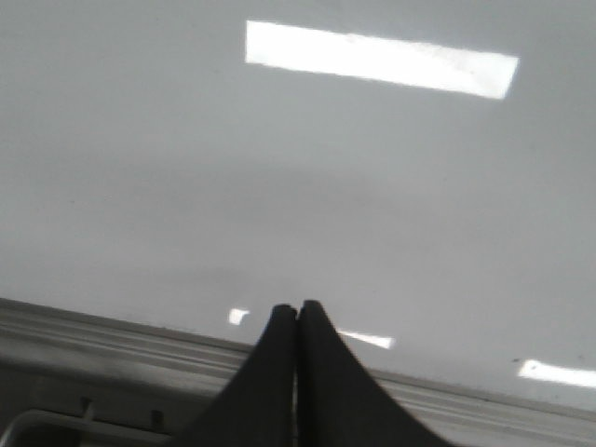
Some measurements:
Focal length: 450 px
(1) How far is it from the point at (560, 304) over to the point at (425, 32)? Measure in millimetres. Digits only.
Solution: 129
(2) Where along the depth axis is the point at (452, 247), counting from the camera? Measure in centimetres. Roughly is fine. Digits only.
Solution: 19
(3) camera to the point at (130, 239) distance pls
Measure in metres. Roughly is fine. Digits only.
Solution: 0.20
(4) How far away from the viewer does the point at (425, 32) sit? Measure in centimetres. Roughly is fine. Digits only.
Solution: 18
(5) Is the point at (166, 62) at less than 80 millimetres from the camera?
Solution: No.
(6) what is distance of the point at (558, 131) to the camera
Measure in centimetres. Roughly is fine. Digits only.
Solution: 19
